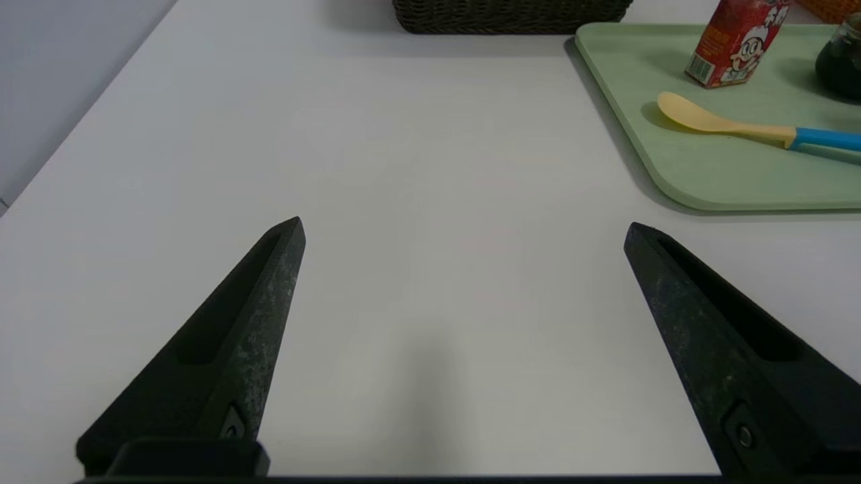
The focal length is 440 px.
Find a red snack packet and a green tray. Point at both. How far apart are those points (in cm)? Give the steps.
Red snack packet: at (740, 34), depth ≈ 35.0 cm
Green tray: at (718, 172), depth ≈ 30.8 cm
Difference across the image ≈ 12.8 cm
Depth difference = 35.0 - 30.8 = 4.2 cm
Distance = √(difference across the image² + depth difference²) = √(12.8² + 4.2²) = 13.5 cm
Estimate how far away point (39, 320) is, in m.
0.222
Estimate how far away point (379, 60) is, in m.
0.408
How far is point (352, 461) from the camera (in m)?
0.183
